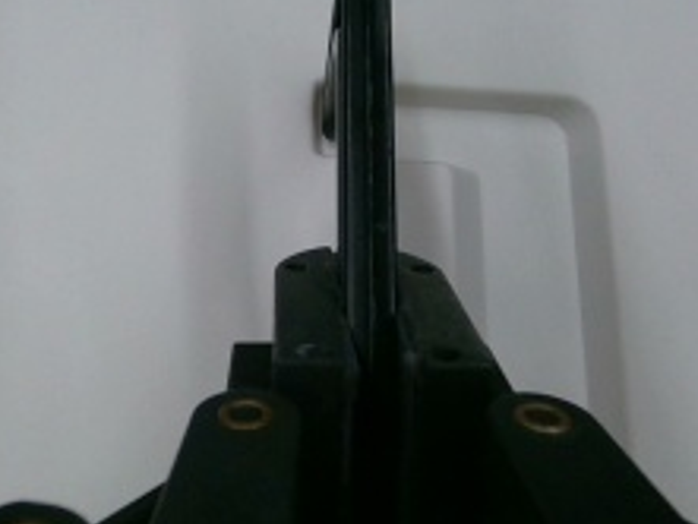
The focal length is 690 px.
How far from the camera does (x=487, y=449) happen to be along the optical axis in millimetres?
74

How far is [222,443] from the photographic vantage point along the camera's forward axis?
67 millimetres

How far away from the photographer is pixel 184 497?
2.36 inches

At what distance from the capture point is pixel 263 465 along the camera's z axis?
0.07 m

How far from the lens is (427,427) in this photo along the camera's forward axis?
7.8 cm

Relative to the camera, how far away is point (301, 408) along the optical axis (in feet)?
0.26

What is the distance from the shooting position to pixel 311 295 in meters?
0.10

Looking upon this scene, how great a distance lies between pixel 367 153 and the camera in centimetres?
9.9
